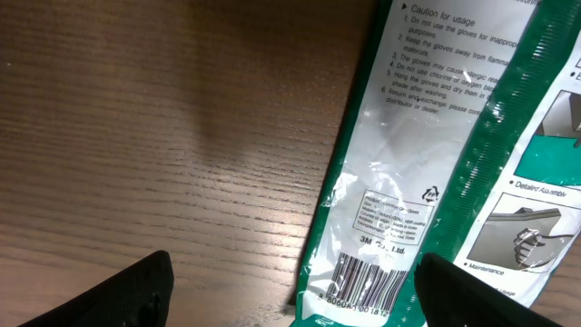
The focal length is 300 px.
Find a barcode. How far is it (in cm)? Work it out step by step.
Pixel: (366, 286)
Edge pixels: (333, 275), (397, 293)
Size in pixels = √((397 − 333)² + (293 − 275)²) = 66 px
Real size ≈ 3.5 cm
Depth = focal length × real size / size in pixels = 300 × 3.5 / 66 = 15.9 cm
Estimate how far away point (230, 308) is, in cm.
17.4
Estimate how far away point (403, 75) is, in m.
0.121
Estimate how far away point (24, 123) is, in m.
0.134
